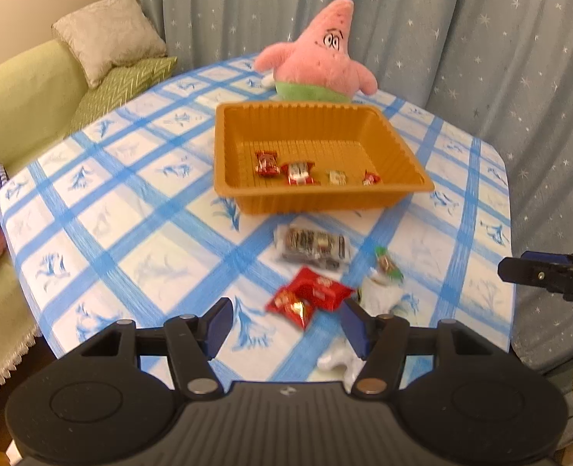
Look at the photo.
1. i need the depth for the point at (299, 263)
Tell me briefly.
About 32.2 cm from the camera.
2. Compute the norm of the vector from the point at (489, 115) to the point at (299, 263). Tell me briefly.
Around 71.6 cm.
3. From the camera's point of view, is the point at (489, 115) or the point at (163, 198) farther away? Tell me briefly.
The point at (489, 115) is the farther one.
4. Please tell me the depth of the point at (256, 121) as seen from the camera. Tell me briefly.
Depth: 43.6 cm.
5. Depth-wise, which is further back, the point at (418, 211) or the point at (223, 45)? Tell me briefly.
The point at (223, 45) is the farther one.
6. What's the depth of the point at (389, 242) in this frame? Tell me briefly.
Depth: 35.7 cm.
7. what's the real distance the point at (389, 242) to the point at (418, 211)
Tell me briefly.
Just about 9.0 cm.
